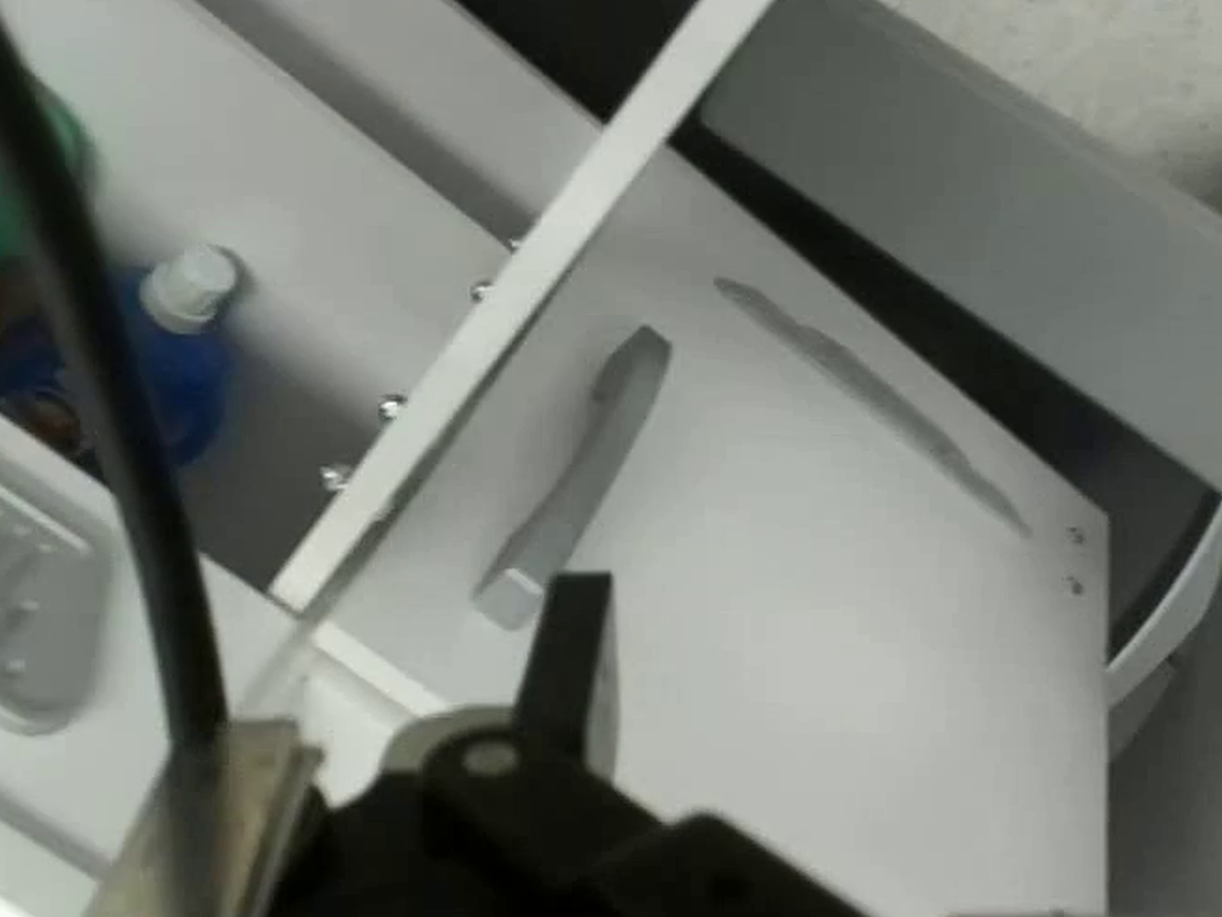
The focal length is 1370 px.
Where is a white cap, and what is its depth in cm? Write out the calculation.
Pixel: (183, 295)
Opposite edges: (156, 321), (225, 252)
Span in the image = √((225 - 156)² + (321 - 252)²) = 98 px
True span ≈ 3.4 cm
Distance = focal length · true span / span in the image = 1370 · 3.4 / 98 = 47.5 cm
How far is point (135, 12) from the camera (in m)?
0.431
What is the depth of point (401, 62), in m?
0.537
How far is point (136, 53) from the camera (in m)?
0.440
